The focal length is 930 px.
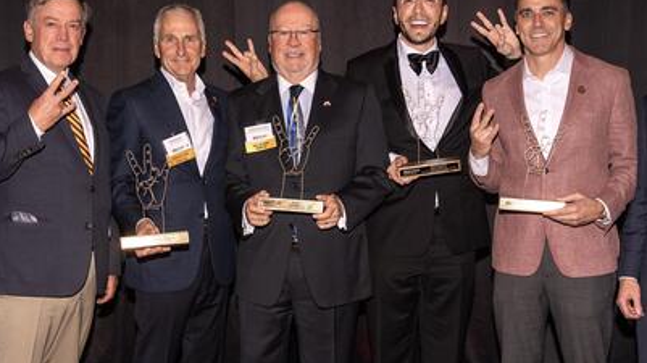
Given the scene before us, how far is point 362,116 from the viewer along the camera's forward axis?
12.8ft

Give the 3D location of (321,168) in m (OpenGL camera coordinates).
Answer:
(-0.01, 0.05, -3.83)

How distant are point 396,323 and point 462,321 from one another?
0.98ft

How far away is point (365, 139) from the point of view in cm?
391

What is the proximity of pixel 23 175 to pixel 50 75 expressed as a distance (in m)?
0.44

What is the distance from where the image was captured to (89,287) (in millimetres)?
3839

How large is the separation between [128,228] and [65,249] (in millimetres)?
298

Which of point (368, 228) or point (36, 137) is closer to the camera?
point (36, 137)

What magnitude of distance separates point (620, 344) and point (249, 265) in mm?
2567

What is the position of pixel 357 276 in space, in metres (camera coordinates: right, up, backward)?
(0.14, -0.40, -3.90)

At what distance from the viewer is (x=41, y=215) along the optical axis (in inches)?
143

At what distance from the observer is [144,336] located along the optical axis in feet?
13.1

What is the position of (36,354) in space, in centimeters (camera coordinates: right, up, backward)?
(-115, -69, -366)

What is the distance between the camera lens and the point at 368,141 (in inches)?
154

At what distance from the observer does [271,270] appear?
381 centimetres

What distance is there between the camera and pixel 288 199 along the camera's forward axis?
12.0 ft

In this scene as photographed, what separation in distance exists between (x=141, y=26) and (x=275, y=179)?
6.61 feet

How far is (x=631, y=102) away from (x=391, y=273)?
1.23 meters

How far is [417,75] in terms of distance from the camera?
4172mm
